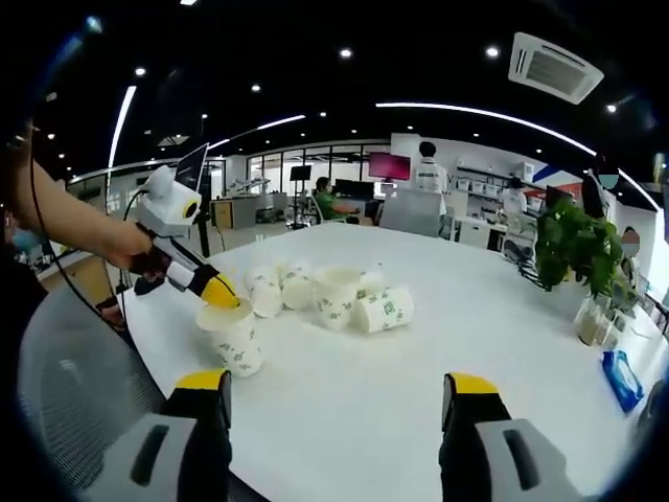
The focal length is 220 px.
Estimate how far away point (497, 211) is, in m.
3.76
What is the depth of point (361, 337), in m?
0.33
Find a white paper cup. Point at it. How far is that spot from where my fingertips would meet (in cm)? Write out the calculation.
Where the fingertips would meet: pixel (354, 358), depth ≈ 12.8 cm
White paper cup: pixel (336, 284), depth ≈ 31.3 cm
Forward = object depth − fingertip depth = 31.3 − 12.8 = 18.5 cm
Right of the fingertips ≈ -1.1 cm
Down from the fingertips ≈ -3.3 cm
Straight-line distance = √(forward² + right² + down²) = √(18.5² + (-1.1)² + (-3.3)²) = 18.8 cm
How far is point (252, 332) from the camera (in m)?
0.23
